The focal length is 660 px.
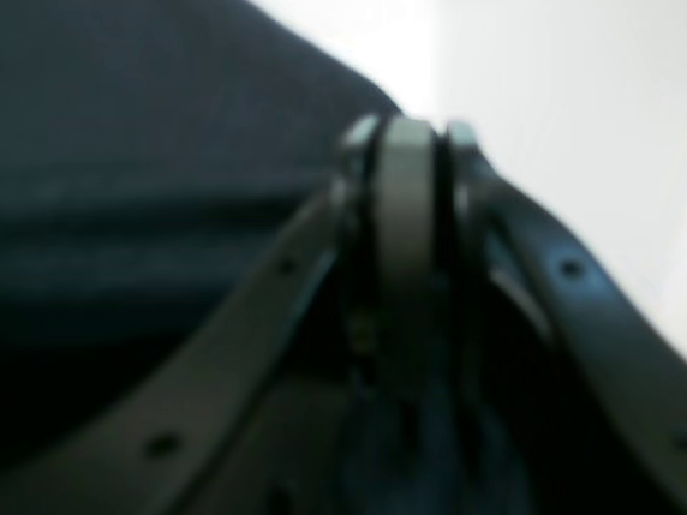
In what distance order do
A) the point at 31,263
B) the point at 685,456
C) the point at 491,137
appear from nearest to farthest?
the point at 685,456, the point at 31,263, the point at 491,137

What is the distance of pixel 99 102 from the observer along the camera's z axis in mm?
209

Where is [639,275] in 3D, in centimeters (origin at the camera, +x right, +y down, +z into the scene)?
(10.8, 0.7, 22.7)

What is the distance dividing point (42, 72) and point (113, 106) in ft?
0.076

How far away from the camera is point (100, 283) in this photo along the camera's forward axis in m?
0.189

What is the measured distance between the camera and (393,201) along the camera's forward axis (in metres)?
0.099

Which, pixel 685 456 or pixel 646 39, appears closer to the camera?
pixel 685 456

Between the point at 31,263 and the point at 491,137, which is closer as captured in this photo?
the point at 31,263

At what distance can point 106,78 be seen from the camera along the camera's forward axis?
210 mm

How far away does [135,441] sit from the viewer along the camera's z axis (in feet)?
0.200

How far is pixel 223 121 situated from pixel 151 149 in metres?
0.023

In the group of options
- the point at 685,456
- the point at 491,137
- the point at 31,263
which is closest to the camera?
the point at 685,456

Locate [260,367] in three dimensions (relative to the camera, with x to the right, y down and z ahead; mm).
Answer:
(-8, 11, 70)

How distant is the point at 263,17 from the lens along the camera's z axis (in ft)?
0.772

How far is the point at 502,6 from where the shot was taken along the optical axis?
0.835 feet

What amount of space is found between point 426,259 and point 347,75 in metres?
0.140

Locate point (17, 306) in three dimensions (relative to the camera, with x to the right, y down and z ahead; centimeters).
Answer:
(-8.4, 1.2, 18.6)

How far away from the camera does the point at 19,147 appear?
0.664ft

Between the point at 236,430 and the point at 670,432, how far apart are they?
0.039 meters

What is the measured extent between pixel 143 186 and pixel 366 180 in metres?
0.111

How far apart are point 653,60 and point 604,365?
0.777ft

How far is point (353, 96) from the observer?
8.50 inches

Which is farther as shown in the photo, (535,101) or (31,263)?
(535,101)
